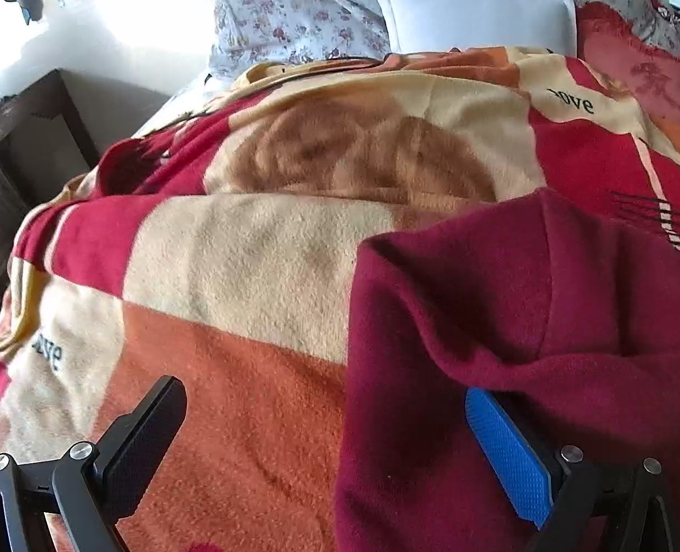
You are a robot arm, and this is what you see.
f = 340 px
(1) Order the spot at pixel (240, 60) and the spot at pixel (513, 110) by distance to the camera: which is closest?
Solution: the spot at pixel (513, 110)
(2) Report the point-to-point distance between the spot at pixel (419, 362) and the spot at pixel (84, 384). Measure in centimeters. Round it.
Solution: 18 cm
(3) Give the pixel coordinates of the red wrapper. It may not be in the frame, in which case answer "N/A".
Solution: N/A
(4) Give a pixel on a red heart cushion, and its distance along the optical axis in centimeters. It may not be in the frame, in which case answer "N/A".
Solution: N/A
